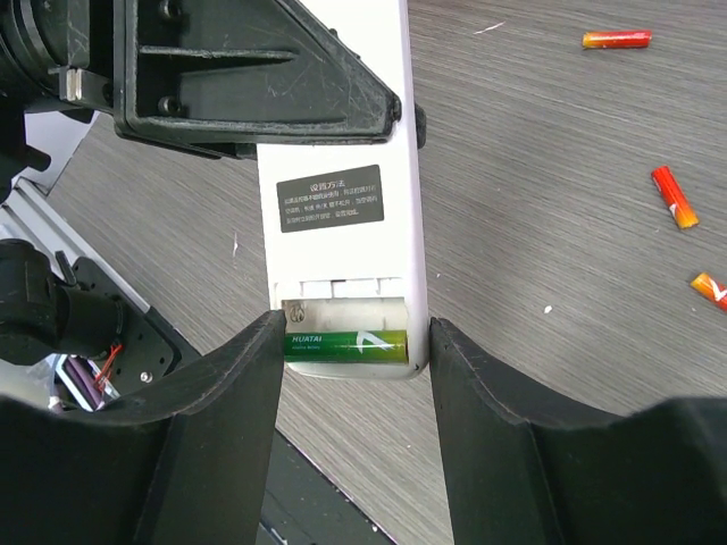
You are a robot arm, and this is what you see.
How far must the arm move sideways so the gripper is aligned with the green battery at x=342, y=346, in m? Return JSON. Positive means right.
Answer:
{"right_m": -0.004}
How far is the green battery at x=342, y=346 from where the picture was taken, in m? Return JSON.
Answer:
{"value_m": 0.140}
How far would my fingertips travel in a straight line to get to the black label at x=344, y=198, in m? Return JSON.
Answer:
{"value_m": 0.043}
how much further forward from the gripper tips to the red-orange battery at x=685, y=216
Give it in m. Return JSON.
Answer:
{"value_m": 0.117}
